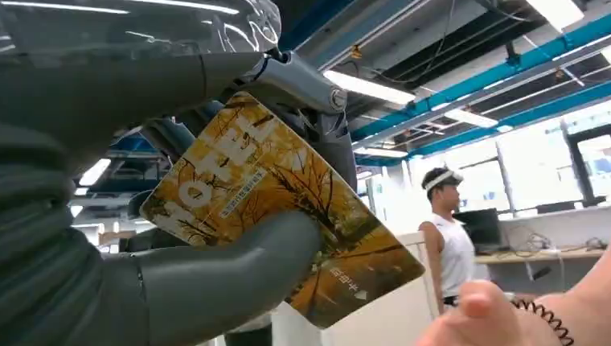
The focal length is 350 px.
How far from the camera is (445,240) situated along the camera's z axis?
172.0cm

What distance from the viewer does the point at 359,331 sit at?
1.285 ft

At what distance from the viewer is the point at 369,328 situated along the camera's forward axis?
40.1 centimetres

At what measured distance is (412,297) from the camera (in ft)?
1.469

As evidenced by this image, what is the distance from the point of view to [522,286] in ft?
7.099

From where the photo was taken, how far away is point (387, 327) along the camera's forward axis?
417 mm
